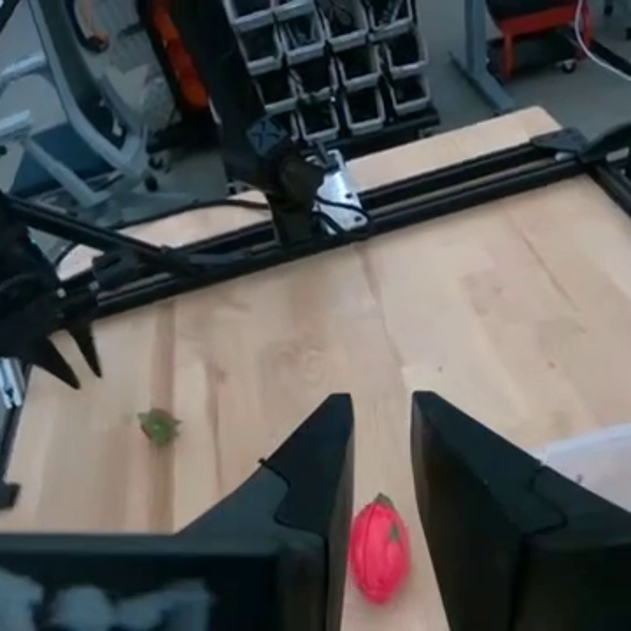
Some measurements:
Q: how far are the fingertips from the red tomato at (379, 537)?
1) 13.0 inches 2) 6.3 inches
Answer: 1
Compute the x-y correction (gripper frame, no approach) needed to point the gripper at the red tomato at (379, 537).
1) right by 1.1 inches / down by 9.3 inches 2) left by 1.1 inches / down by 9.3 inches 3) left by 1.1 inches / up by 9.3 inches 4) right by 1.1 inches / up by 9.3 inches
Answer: 1
